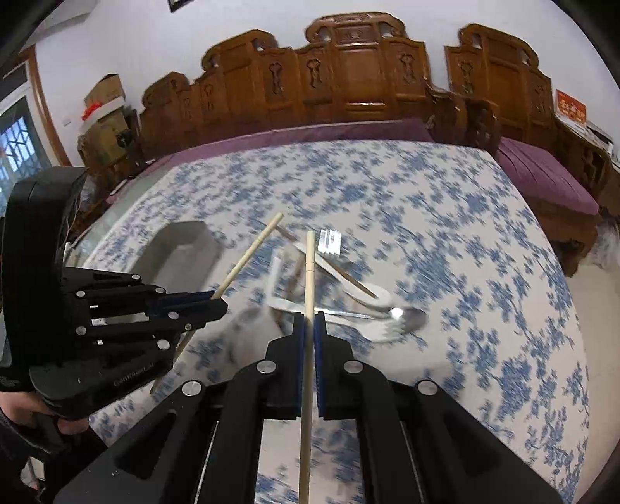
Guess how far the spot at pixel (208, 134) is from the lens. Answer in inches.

52.3 in

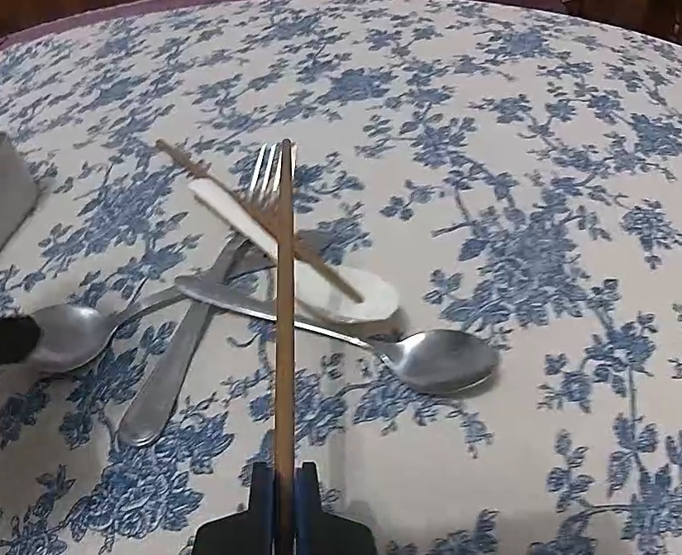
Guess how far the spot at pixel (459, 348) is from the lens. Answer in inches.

7.1 in

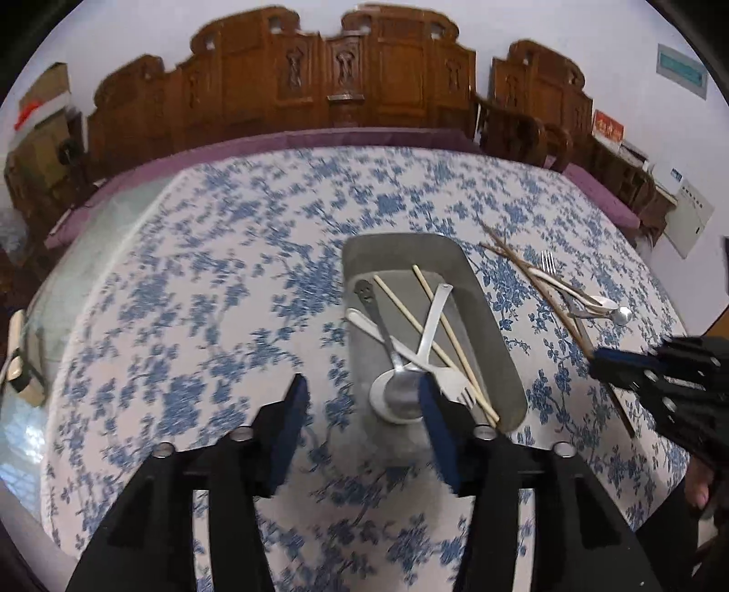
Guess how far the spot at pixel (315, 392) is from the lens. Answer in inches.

9.0 in

